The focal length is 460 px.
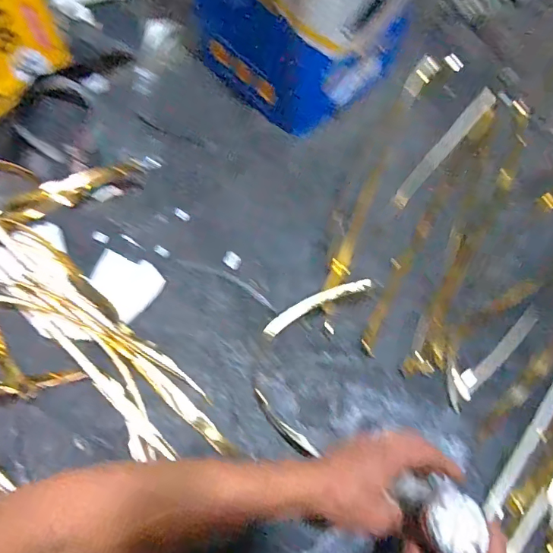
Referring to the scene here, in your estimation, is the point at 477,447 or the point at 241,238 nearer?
the point at 477,447

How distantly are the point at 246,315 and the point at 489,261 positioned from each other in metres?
0.348

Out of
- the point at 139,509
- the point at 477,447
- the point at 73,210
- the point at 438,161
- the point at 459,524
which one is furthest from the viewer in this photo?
the point at 438,161

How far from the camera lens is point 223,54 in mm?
676

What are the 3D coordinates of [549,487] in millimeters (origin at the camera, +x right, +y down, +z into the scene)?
(311, 240, 521)

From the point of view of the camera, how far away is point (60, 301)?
57.6 cm

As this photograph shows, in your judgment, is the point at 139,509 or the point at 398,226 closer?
the point at 139,509

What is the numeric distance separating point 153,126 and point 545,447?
2.201ft

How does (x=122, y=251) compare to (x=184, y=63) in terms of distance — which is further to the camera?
(x=184, y=63)

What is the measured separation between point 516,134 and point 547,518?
51.1 centimetres

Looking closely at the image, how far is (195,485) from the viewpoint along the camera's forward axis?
0.352 metres

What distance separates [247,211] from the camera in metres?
0.662

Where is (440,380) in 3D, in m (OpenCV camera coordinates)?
(0.208, 0.131, 0.581)

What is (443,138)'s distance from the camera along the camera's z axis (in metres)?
0.691

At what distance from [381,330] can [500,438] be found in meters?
0.187

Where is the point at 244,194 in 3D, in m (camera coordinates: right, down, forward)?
(-0.046, -0.119, 0.670)

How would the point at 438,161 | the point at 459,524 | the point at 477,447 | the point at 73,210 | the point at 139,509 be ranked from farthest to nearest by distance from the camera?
the point at 438,161 > the point at 73,210 > the point at 477,447 > the point at 459,524 > the point at 139,509

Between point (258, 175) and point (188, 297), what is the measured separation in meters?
0.216

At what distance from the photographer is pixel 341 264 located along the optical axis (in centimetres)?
62.2

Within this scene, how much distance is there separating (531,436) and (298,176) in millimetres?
453

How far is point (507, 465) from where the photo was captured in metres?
0.539

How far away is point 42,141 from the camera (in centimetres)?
65.1

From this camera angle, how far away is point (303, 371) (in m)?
0.568
